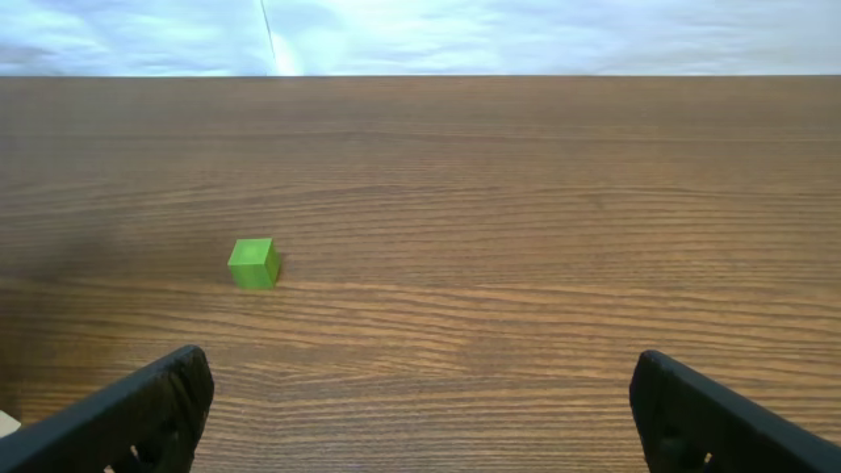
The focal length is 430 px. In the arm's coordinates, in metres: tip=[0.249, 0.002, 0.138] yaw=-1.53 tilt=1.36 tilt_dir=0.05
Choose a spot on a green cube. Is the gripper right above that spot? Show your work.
Green cube: at (252, 260)
Going straight down, the gripper lands: below the image
Offset right in the image ≈ -0.125 m
Offset up in the image ≈ 0.166 m
Image right, in the arm's axes = (cos(yaw), sin(yaw)) = (cos(-1.53), sin(-1.53)) = (0.041, -0.999)
Image up, in the arm's axes = (-sin(yaw), cos(yaw)) = (0.999, 0.041)
Move = offset right × image right + offset up × image up = -0.125 × (0.041, -0.999) + 0.166 × (0.999, 0.041) = (0.161, 0.132) m
Target = tip + move = (0.249, 0.002) + (0.161, 0.132) = (0.410, 0.134) m
Length of the move = √(0.161² + 0.132²) = 0.208 m
Lined up (within 0.02 m)? 0.208 ≥ 0.02, so no
